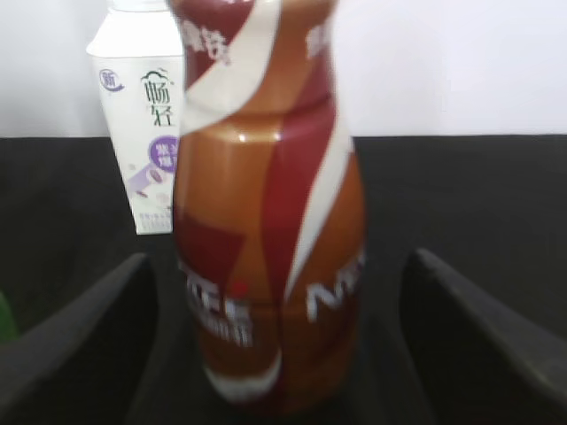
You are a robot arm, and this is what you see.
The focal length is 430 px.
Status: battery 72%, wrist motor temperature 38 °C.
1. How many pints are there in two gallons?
There are 16 pints in two gallons.
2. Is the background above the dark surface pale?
Yes, the background above the dark surface is pale.
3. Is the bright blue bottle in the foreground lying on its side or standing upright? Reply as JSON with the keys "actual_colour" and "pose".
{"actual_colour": "reddish brown", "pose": "standing upright"}
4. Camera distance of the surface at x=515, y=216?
It's about 0.215 meters away.
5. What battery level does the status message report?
72%
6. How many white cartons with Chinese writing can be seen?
Just one
